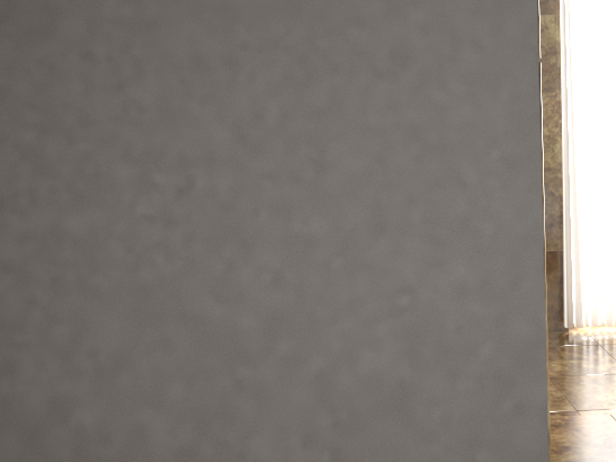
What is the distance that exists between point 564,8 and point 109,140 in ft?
13.4

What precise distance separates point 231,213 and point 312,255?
0.05 metres

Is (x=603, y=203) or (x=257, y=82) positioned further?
(x=603, y=203)

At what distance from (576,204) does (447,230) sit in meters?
4.07

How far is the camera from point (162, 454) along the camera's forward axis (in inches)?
24.5

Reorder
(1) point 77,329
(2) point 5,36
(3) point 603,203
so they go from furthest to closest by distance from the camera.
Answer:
(3) point 603,203, (1) point 77,329, (2) point 5,36

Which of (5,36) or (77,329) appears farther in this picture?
(77,329)

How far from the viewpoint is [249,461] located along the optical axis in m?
0.63

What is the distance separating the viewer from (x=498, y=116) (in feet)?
1.95

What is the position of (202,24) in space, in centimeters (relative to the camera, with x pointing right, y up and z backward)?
(-6, 12, -57)

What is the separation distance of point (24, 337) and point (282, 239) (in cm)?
16

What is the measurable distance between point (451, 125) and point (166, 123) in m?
0.17

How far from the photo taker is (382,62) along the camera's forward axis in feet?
1.91

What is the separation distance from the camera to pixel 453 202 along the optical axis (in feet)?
1.98

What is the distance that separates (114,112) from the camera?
58cm

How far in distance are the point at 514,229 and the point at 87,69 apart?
0.90ft

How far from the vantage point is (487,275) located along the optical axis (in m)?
0.61

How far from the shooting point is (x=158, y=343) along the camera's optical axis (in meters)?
0.61

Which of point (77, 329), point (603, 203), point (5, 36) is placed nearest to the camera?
point (5, 36)

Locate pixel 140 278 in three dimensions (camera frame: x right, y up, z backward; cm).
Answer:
(-10, -3, -60)

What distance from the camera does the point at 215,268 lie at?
23.7 inches

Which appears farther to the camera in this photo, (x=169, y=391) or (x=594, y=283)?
(x=594, y=283)

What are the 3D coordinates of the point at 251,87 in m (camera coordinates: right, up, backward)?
(-0.03, 0.08, -0.58)
